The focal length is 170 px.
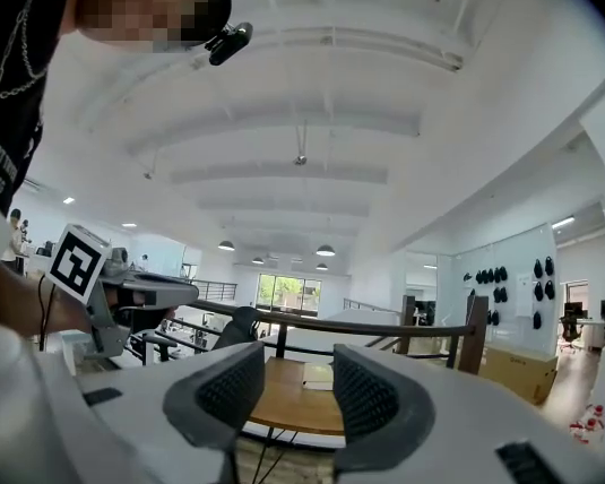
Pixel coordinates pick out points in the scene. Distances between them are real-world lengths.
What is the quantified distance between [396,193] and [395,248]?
101.8 cm

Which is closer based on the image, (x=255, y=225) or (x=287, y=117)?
(x=287, y=117)

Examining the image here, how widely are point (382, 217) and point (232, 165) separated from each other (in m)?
3.62

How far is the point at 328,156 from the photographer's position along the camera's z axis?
3.04 m

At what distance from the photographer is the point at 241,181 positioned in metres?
4.14

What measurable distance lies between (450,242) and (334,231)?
3.56 m

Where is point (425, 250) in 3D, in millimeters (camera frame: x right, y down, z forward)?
(2911, 152, 3550)

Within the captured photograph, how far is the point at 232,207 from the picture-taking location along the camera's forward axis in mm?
4984

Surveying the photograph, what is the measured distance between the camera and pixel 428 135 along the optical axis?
1.83m

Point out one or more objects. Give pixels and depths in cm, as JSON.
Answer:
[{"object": "table", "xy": [300, 414], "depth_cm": 46.7}]

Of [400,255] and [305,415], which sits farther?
[400,255]

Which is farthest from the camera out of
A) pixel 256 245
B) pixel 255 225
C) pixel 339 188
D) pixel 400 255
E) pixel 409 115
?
pixel 256 245

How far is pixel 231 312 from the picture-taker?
111.7 centimetres

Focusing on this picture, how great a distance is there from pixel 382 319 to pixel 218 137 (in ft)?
14.00

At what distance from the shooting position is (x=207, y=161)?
3.48 m

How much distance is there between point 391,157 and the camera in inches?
114.38

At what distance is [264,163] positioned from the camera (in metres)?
3.56

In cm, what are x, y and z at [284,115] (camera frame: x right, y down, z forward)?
(-26.2, -191.5, 229.6)
